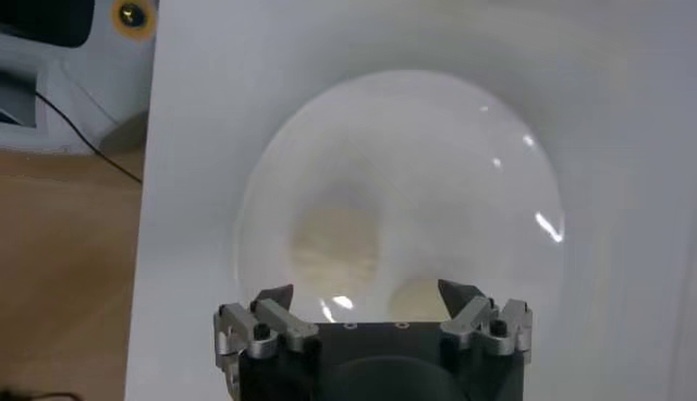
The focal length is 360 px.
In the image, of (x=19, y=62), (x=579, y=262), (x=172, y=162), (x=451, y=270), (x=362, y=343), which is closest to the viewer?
(x=362, y=343)

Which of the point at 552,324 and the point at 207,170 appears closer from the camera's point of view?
the point at 207,170

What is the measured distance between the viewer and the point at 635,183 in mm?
403

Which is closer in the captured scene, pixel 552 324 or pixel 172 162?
pixel 172 162

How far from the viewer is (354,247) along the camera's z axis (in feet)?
1.088

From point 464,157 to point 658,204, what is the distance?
0.852 ft

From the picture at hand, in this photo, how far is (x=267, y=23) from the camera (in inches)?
12.13

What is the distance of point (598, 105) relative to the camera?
0.385 m

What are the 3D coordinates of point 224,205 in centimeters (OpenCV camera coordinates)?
(-11.0, -0.2, 31.1)

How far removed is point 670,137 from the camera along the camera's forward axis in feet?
1.340

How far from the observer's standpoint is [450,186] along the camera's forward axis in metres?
0.348

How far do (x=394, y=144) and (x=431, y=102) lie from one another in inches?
1.95

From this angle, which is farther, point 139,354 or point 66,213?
point 66,213

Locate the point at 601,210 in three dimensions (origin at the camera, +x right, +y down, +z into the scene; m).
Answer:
(0.279, 0.004, 0.396)

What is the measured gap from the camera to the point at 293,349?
5.90 inches

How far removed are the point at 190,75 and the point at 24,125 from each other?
2.128 feet

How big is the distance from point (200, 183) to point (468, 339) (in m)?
0.247

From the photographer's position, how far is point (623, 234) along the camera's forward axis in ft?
1.331

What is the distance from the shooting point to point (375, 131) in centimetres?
32.2

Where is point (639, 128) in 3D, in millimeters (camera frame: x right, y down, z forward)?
(324, -89, 399)

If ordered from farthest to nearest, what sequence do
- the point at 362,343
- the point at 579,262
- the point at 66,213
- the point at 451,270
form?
the point at 66,213, the point at 579,262, the point at 451,270, the point at 362,343

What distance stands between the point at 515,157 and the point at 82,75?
825 mm

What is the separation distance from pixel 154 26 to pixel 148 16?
0.019 meters
